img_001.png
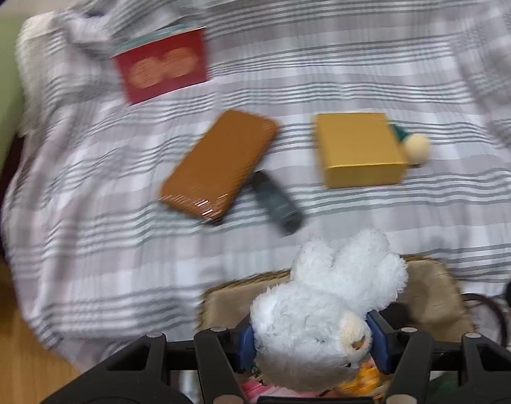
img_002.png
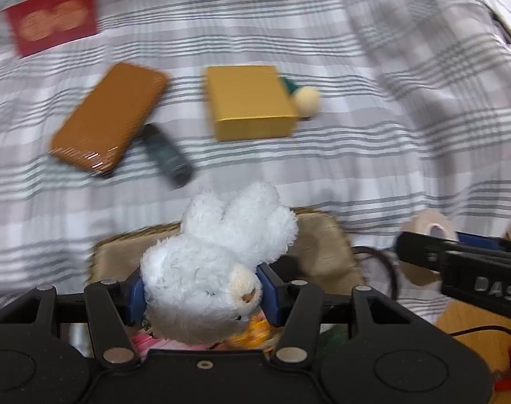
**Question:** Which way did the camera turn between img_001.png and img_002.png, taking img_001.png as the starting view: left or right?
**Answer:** right

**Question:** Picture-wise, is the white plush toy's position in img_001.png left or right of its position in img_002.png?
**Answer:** right

